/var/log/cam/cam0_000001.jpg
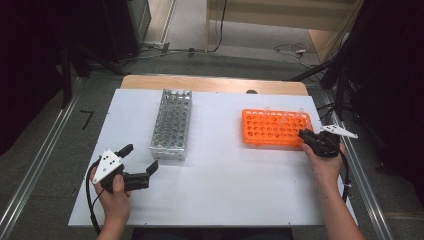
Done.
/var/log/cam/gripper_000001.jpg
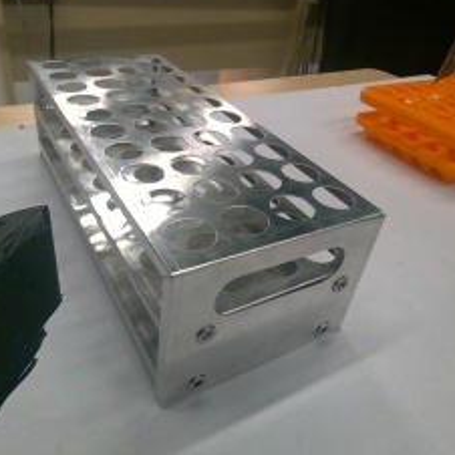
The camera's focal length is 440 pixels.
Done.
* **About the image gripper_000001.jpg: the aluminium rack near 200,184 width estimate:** 0.124 m.
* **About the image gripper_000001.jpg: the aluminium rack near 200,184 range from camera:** 0.191 m.
